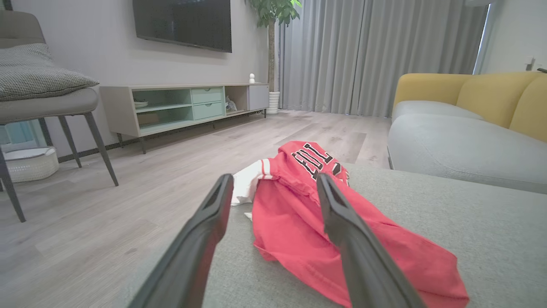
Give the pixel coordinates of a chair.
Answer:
(51,107)

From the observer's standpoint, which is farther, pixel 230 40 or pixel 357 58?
pixel 357 58

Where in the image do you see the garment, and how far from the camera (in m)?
[307,214], 0.254 m

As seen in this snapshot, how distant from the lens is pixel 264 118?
10.357 feet

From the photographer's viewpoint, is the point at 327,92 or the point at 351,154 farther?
the point at 327,92

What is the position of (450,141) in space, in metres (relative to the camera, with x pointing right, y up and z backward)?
(0.649, 0.079, -0.746)

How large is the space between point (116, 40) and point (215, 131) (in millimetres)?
1143

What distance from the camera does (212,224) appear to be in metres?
0.075

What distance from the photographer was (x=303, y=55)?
3.733m

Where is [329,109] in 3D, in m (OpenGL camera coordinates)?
(1.021, 0.981, -3.811)

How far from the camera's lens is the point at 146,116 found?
1.841 m

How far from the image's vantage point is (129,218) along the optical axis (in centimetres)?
90.0

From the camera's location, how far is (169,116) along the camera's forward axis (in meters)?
2.081

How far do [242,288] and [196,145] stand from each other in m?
1.828

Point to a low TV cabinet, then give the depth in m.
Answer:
(179, 107), 1.850 m

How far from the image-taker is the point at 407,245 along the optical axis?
0.183 m

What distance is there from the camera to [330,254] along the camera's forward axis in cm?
21.8

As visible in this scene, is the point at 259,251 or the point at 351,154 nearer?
the point at 259,251

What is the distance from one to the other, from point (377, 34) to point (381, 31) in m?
0.066

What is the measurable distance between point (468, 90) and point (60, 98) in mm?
3166
